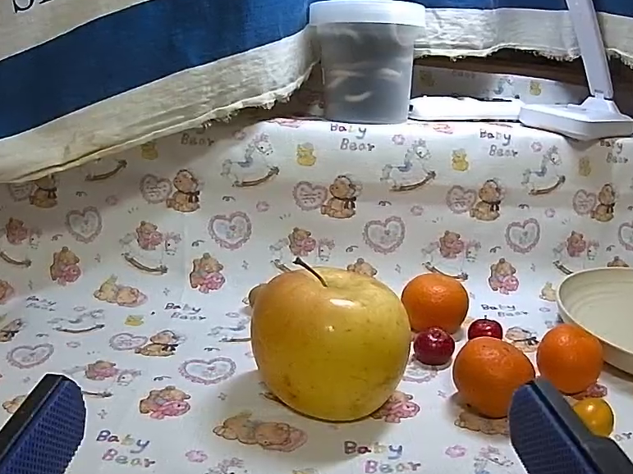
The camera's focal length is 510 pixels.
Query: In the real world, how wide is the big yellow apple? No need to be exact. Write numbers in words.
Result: Eighty-three millimetres
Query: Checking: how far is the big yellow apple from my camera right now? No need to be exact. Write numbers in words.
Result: Two hundred forty-five millimetres
